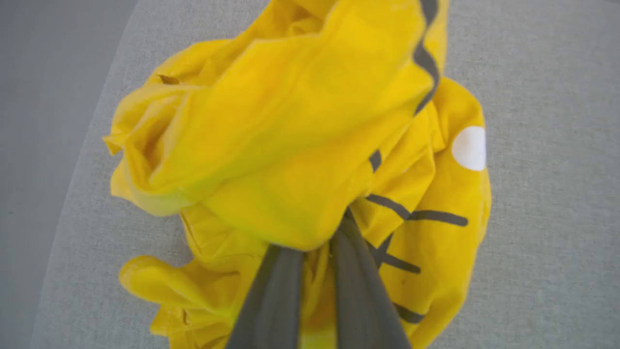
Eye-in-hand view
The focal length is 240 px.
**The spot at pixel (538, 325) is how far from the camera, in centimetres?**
roughly 12.6 cm

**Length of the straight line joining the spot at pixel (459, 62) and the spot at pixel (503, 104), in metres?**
roughly 0.041 m

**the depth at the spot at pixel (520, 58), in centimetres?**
roughly 16.5 cm

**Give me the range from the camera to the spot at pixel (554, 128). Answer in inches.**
roughly 5.9 in

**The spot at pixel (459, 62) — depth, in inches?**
roughly 6.4 in

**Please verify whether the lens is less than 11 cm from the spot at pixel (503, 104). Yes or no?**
no

